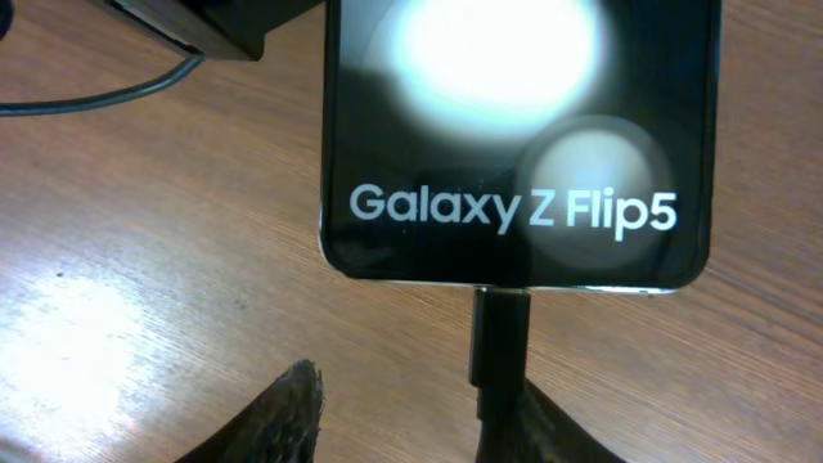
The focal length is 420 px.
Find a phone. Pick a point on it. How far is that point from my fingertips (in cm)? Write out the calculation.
Where the fingertips would meet: at (406, 383), depth ≈ 9.5 cm
Phone: at (518, 117), depth ≈ 7.8 cm
Forward = object depth - fingertip depth = 7.8 - 9.5 = -1.7 cm
Right of the fingertips ≈ 2.1 cm
Down from the fingertips ≈ -5.6 cm
Straight-line distance = √(forward² + right² + down²) = √((-1.7)² + 2.1² + (-5.6)²) = 6.2 cm
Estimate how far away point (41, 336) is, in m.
0.306
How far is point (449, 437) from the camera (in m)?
0.267
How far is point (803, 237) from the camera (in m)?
0.249
